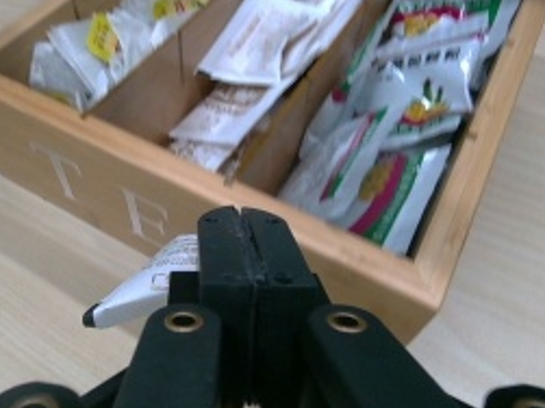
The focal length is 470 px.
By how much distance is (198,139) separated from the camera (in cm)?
23.6

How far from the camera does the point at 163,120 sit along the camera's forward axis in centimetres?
24.9

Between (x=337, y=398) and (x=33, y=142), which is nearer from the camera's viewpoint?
(x=337, y=398)

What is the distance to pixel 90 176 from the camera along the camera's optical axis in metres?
0.202

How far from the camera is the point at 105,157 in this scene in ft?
0.601

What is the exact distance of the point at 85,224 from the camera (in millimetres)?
243

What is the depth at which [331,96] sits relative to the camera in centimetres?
24.5

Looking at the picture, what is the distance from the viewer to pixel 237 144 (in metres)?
0.222

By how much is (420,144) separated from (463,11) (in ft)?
0.329

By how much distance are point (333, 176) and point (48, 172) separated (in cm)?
13.7

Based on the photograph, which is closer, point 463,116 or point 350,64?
point 463,116

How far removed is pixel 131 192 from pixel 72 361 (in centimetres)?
8.2

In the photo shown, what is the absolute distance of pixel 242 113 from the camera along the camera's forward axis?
0.237m

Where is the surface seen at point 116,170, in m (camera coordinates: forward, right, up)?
(0.186, -0.064, 0.014)

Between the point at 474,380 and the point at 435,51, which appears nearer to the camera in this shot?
the point at 474,380

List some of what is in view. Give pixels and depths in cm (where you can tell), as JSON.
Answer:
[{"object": "white tea sachet", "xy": [144, 285]}, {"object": "wooden tea box", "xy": [74, 172], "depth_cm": 20.6}]

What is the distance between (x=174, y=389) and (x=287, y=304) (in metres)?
0.028

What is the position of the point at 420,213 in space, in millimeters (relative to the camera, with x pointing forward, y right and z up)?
(191, 55, -4)
